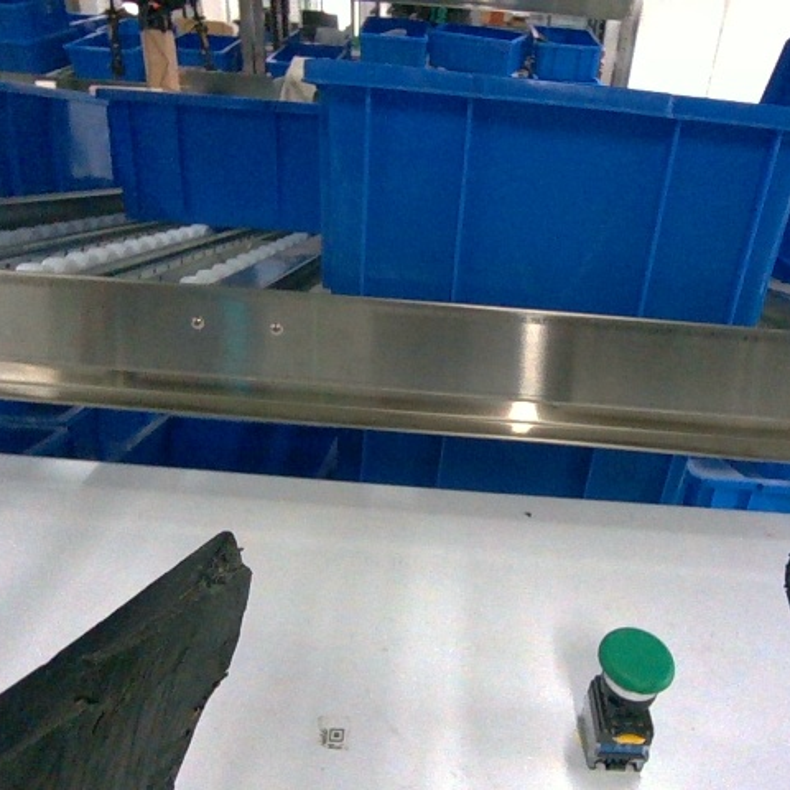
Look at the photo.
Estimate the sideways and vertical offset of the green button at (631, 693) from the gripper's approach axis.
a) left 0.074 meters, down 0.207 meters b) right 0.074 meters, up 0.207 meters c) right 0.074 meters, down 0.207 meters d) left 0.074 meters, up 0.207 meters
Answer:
c)
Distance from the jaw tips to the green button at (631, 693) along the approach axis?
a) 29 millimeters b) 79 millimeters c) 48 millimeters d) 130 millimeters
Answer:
d)
